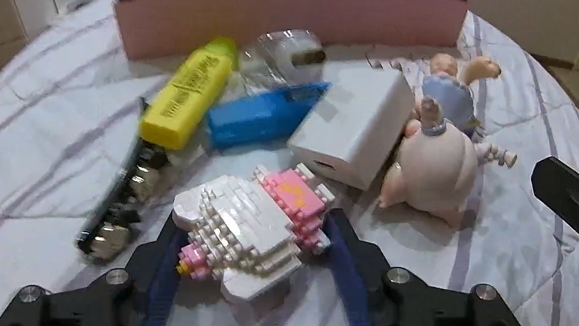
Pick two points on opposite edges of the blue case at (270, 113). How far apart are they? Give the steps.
True size: about 2.4 cm
Edge pixels: (266, 92), (276, 139)
Size in pixels = sqrt((276 - 266)^2 + (139 - 92)^2) = 48 px
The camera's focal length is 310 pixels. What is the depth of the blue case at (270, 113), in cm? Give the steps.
Depth = focal length * true size / size in pixels = 310 * 2.4 / 48 = 15.5 cm
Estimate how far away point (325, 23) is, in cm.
20.6
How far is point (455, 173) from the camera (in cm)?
10.2
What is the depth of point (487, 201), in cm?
12.3
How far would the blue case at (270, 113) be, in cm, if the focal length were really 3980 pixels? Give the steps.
Depth = focal length * true size / size in pixels = 3980 * 2.4 / 48 = 199.0 cm
